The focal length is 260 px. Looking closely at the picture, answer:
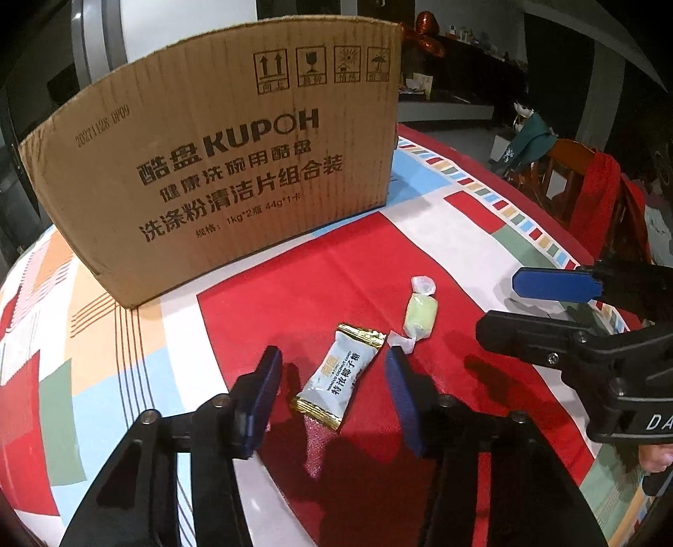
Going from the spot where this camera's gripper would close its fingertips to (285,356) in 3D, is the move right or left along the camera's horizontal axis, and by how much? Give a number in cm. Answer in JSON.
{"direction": "left", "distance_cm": 2.6}

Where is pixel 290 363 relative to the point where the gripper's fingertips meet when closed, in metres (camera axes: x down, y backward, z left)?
(0.007, -0.004, 0.023)

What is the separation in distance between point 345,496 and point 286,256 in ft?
0.506

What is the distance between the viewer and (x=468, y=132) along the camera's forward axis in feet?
7.612

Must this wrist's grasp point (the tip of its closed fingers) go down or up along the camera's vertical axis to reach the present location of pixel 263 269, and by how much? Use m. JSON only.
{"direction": "up", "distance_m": 0.046}

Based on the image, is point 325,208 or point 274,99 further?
point 325,208

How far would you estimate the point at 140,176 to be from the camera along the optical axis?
0.096 metres

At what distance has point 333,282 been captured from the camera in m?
0.166

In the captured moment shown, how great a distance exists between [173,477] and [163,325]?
0.405 feet

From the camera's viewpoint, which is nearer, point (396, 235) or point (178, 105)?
point (178, 105)

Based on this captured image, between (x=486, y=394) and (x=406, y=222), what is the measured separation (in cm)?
14.2

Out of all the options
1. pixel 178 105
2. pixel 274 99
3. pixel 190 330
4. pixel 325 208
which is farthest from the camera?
pixel 325 208

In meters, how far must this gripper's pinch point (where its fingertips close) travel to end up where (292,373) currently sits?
0.024

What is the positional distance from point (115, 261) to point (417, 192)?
25.6 centimetres

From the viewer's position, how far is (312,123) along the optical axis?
125mm

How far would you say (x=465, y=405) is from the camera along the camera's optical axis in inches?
2.81

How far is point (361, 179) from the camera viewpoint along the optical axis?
17.5cm

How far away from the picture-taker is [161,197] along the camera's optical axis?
112mm

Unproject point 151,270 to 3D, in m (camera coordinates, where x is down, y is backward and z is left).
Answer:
(-0.011, -0.141, 0.121)

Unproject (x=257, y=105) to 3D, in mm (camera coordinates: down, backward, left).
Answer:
(-91, -103, 38)

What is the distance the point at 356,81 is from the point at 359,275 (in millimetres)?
123

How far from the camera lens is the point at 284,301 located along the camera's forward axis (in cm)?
15.8

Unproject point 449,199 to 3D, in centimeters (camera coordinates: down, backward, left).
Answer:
(-8.4, -22.2, -11.2)

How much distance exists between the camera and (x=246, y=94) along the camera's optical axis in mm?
95

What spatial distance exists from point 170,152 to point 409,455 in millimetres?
190

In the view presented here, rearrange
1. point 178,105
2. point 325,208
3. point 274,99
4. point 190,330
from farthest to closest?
point 325,208 → point 190,330 → point 274,99 → point 178,105

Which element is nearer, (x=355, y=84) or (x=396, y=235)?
(x=355, y=84)
